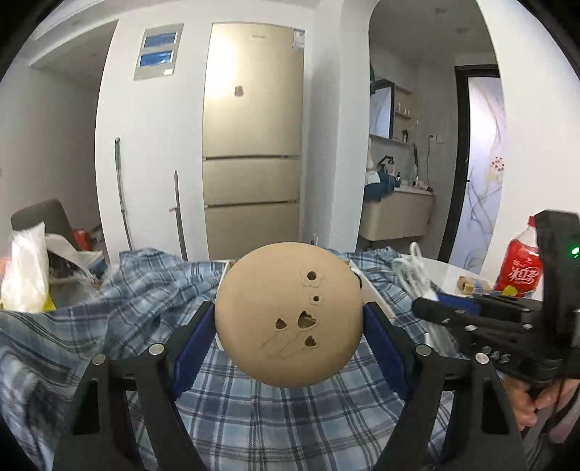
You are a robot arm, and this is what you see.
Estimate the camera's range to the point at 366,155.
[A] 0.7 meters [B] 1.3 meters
B

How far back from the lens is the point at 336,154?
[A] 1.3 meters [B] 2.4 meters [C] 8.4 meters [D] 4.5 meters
A

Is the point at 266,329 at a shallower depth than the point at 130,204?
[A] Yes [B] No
A

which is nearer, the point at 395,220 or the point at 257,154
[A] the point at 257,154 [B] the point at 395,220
A

